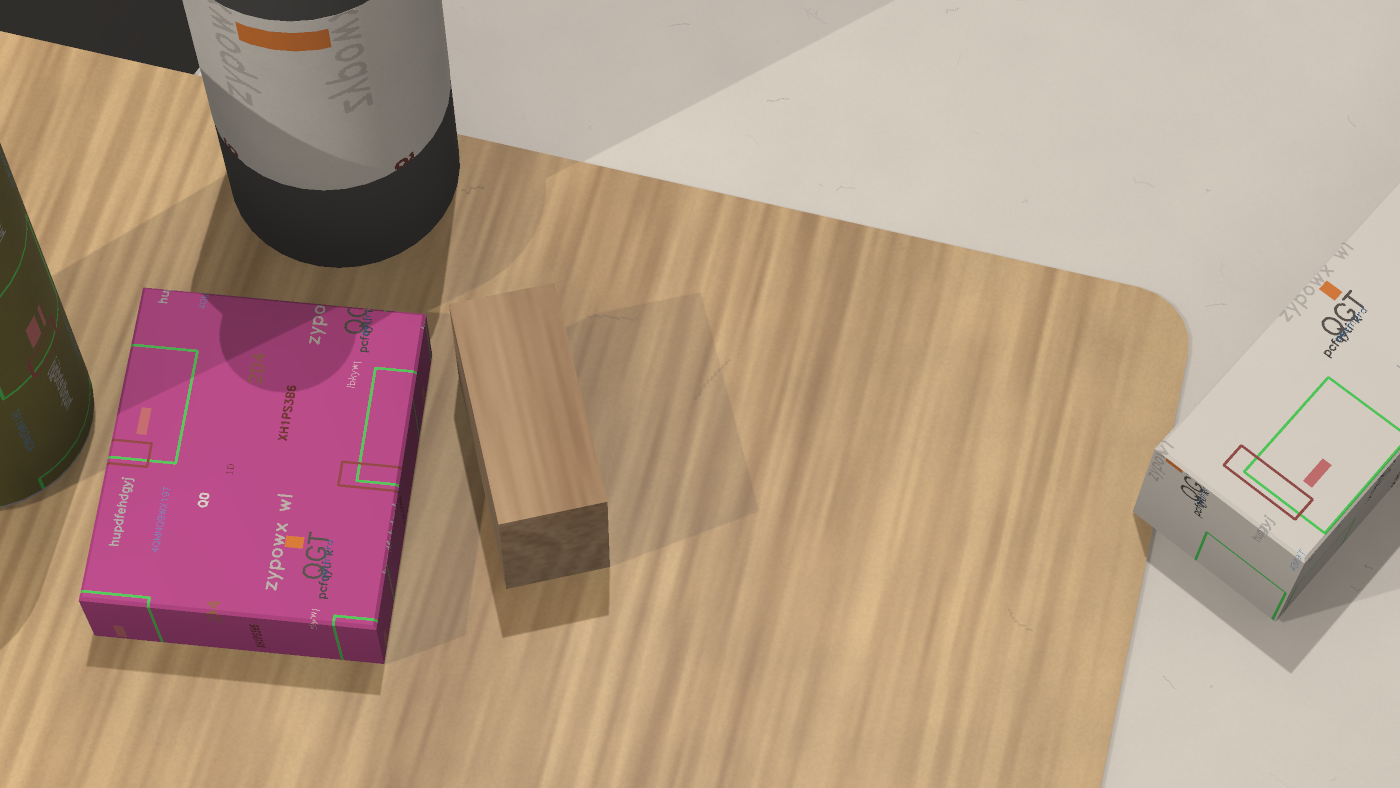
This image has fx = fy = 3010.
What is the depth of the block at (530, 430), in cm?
72.9
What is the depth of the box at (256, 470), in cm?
74.6
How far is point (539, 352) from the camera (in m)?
0.719
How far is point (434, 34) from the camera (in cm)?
71.4
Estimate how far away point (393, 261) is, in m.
0.774
